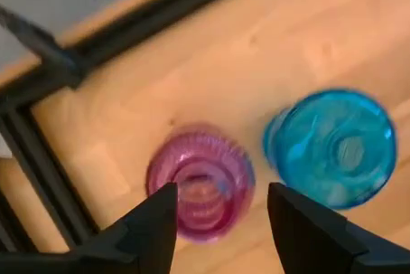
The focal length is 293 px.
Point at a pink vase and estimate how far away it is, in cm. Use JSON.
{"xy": [199, 181], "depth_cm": 13.5}
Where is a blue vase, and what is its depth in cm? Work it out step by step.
Position in the image: (332, 146)
Endpoints: (303, 99), (367, 200)
Apparent span = √((367 − 303)² + (200 − 99)²) = 120 px
Actual span ≈ 6.5 cm
Depth = focal length × actual span ÷ apparent span = 293 × 6.5 ÷ 120 = 15.9 cm
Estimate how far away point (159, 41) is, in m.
0.233
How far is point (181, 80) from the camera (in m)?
0.235
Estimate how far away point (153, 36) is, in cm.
23.3
